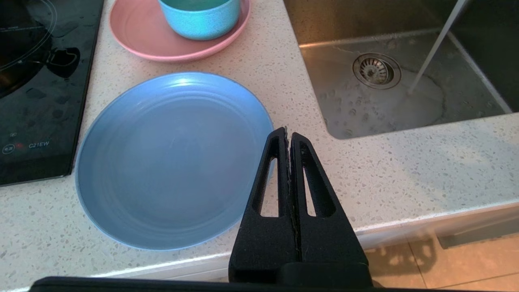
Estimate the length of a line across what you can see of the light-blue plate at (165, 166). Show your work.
Actual size ~ 20.3 cm
Opposite edges: (137, 247), (200, 72)
Size in pixels = sqrt((200 - 137)**2 + (247 - 72)**2) = 186 px
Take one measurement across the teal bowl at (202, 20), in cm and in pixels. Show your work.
Actual size ~ 9.5 cm
Opposite edges: (166, 20), (237, 20)
Size in pixels = 237 - 166 = 71 px
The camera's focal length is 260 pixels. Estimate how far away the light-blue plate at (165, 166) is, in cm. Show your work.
Depth = focal length * actual size / size in pixels = 260 * 20.3 / 186 = 28.4 cm
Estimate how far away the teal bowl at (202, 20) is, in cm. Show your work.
Depth = focal length * actual size / size in pixels = 260 * 9.5 / 71 = 34.8 cm
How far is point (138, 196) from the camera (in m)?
0.27
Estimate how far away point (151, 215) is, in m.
0.26
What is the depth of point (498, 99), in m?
0.61
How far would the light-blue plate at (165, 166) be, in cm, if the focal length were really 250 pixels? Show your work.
Depth = focal length * actual size / size in pixels = 250 * 20.3 / 186 = 27.3 cm
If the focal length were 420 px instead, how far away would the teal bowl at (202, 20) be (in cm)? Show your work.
Depth = focal length * actual size / size in pixels = 420 * 9.5 / 71 = 56.2 cm
